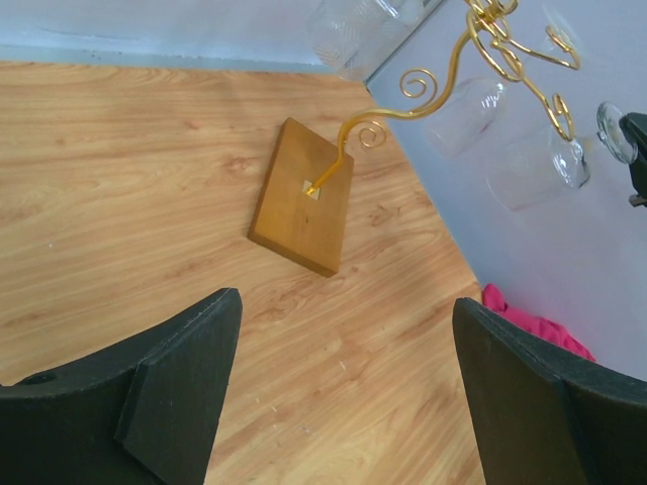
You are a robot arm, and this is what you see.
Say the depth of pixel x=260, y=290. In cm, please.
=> 49.9 cm
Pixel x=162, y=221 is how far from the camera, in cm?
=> 46.7 cm
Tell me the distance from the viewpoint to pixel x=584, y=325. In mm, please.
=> 725 mm
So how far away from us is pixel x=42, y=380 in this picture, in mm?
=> 75 mm
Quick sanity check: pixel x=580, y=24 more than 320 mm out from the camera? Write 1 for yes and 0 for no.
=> 1
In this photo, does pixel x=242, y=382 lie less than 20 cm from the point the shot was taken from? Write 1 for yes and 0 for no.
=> 0
